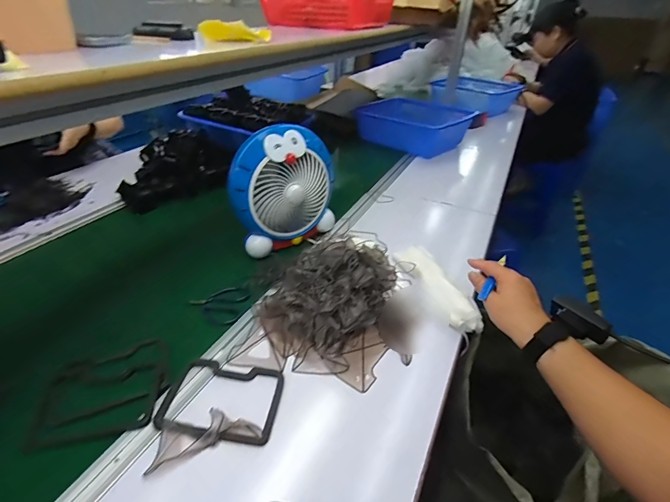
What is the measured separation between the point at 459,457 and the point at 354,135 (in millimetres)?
1158

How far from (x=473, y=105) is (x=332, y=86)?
669 mm

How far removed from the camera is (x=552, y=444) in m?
0.829

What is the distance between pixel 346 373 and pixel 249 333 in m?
0.168

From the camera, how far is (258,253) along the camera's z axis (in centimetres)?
71.3

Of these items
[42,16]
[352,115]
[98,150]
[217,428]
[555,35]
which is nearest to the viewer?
[217,428]

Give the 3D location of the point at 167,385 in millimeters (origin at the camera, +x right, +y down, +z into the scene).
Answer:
(-230, 185, 488)

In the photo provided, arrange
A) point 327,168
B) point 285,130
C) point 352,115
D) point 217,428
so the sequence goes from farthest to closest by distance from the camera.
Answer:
point 352,115 → point 327,168 → point 285,130 → point 217,428

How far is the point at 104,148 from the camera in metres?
1.085

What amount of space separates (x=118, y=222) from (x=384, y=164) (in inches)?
40.95

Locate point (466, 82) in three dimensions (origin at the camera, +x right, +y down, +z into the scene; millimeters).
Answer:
(649, -830, 1753)

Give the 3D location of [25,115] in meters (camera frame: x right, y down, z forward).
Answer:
(-0.329, -0.145, 0.379)

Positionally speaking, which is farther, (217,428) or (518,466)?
(518,466)

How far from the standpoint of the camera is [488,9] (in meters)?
1.320

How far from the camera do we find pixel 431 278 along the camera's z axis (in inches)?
25.75

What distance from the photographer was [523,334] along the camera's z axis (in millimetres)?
456

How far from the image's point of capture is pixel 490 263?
534 mm

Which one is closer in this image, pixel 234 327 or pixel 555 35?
pixel 234 327

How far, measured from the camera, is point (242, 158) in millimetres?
663

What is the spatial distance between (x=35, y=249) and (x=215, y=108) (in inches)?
25.52

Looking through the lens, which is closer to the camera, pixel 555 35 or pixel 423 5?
pixel 423 5

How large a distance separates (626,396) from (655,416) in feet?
0.090

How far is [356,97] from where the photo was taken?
166.4cm
